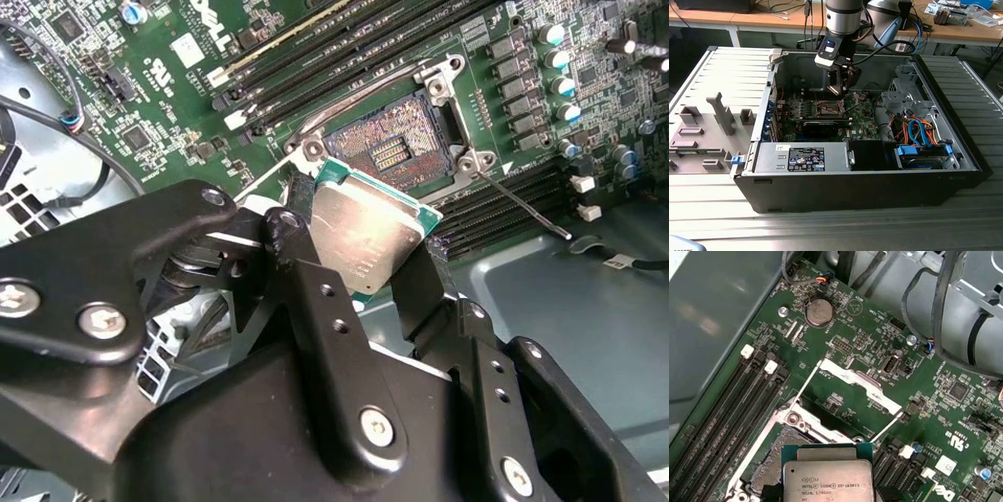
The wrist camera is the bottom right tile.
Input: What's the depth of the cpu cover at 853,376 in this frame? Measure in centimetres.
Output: 24.9 cm
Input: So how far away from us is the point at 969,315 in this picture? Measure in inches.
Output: 10.5 in
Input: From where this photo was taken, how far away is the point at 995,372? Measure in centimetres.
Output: 27.1 cm
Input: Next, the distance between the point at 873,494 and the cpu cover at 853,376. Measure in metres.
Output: 0.116 m
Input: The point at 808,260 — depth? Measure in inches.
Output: 10.3 in
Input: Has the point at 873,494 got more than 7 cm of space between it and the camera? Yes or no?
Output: Yes
